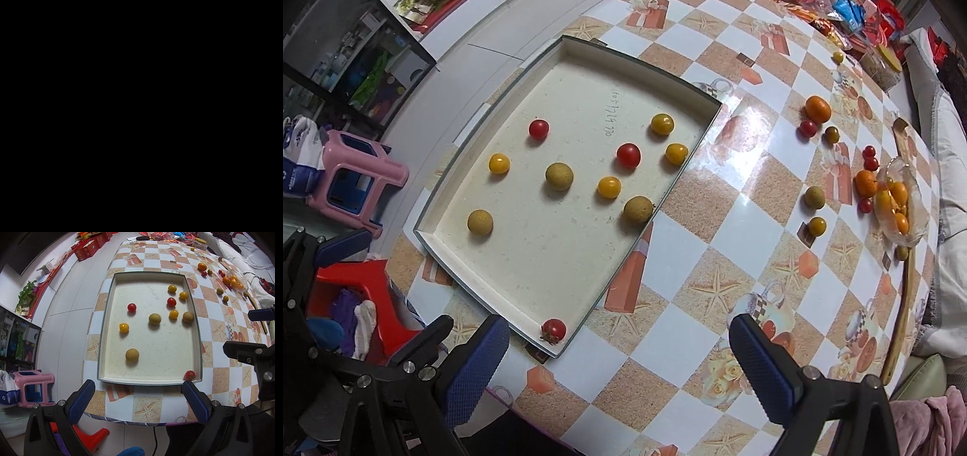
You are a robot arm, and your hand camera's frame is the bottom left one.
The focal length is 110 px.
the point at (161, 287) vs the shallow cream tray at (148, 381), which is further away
The point at (161, 287) is further away.
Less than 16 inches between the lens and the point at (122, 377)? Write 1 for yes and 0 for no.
1
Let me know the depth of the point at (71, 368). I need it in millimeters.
Roughly 837 millimeters from the viewpoint.
